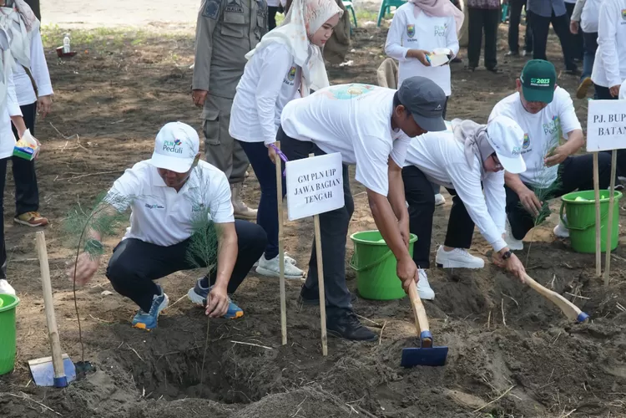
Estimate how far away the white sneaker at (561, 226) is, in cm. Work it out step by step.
Opposite edges: (559, 216), (559, 237)
True span across the view: about 16.2 cm
Span in pixels = 237 - 216 = 21 px
Focal length: about 840 px
Distance from the camera = focal length * true span / span in pixels = 840 * 16.2 / 21 = 648.0 cm
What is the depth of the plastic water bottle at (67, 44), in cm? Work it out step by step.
Opposite edges: (66, 33), (66, 53)
True span across the view: about 30.4 cm
Span in pixels = 53 - 33 = 20 px
Distance from the camera = focal length * true span / span in pixels = 840 * 30.4 / 20 = 1276.8 cm
